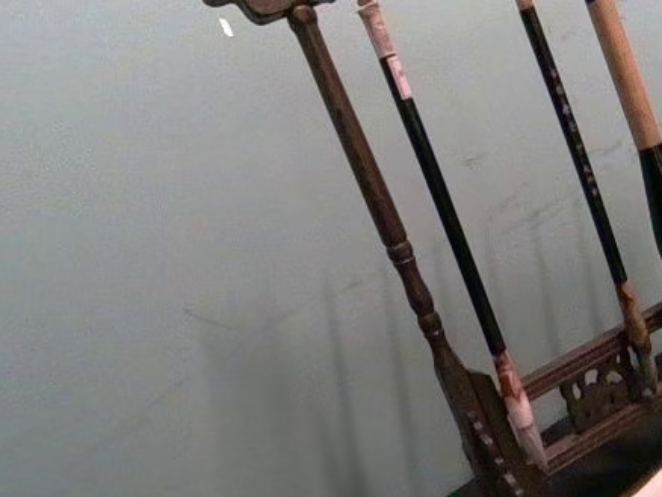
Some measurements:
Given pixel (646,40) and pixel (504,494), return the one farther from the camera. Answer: Pixel (646,40)
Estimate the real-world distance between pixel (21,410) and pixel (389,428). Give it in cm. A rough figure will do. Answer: 22 centimetres
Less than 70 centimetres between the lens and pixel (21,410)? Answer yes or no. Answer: Yes
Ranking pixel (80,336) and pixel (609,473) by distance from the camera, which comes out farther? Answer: Pixel (80,336)
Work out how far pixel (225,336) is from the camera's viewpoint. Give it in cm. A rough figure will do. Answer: 38 centimetres
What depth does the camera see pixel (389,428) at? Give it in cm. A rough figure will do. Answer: 40 centimetres
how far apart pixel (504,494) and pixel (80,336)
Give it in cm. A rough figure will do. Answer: 26 centimetres
